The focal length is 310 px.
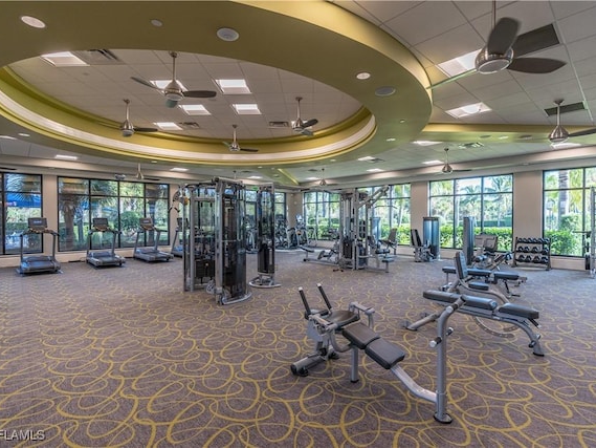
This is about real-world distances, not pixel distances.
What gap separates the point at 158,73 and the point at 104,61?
0.70 m

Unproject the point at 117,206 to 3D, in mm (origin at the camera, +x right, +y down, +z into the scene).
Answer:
(-6959, -689, 12124)

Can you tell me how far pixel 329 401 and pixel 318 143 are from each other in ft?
22.7

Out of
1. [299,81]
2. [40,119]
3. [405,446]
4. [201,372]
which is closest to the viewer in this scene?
[405,446]

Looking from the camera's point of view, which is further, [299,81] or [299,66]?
[299,81]

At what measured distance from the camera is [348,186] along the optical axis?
1454 centimetres

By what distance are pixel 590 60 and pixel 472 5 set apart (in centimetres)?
207

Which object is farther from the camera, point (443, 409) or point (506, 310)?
point (506, 310)

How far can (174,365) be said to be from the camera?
317 cm

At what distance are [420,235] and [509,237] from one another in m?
2.97

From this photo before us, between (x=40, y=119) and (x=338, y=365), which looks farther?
(x=40, y=119)

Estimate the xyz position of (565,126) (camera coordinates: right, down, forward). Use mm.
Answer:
(5554, -2024, 6192)

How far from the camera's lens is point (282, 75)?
15.2ft

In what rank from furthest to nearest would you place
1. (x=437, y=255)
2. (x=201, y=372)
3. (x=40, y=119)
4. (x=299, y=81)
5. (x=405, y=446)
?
(x=437, y=255)
(x=40, y=119)
(x=299, y=81)
(x=201, y=372)
(x=405, y=446)

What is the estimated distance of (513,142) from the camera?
6976 millimetres

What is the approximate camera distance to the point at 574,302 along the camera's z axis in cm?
525

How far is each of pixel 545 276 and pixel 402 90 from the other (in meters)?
6.97

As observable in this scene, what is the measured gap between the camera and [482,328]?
4009 millimetres

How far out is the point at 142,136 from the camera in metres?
8.22

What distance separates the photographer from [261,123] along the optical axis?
7.17 m

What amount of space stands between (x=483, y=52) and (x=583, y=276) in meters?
8.28

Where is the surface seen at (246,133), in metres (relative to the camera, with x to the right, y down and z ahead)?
(-1.34, -2.37, 8.12)

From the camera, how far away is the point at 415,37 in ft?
11.0
